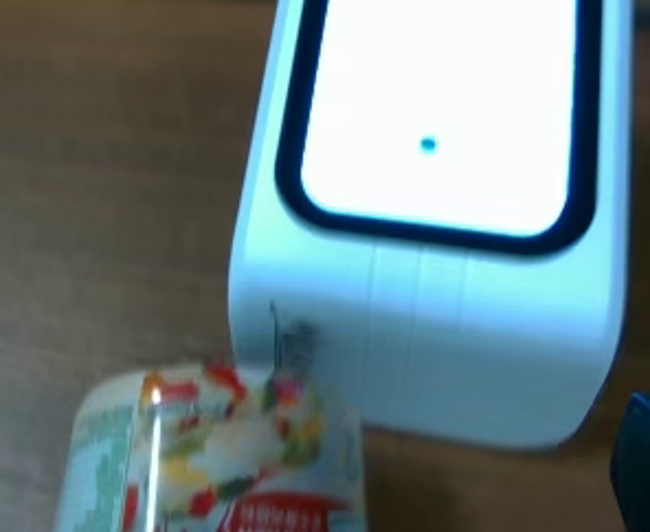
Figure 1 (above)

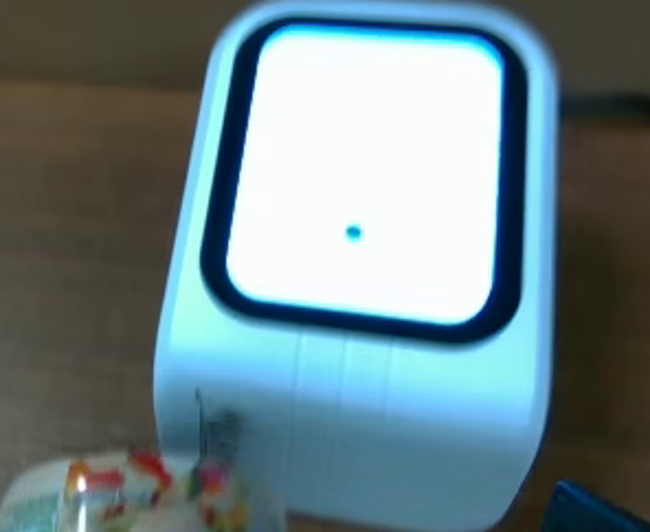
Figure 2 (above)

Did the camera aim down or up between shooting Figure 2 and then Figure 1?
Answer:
down
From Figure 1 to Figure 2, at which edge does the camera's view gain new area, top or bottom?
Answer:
top
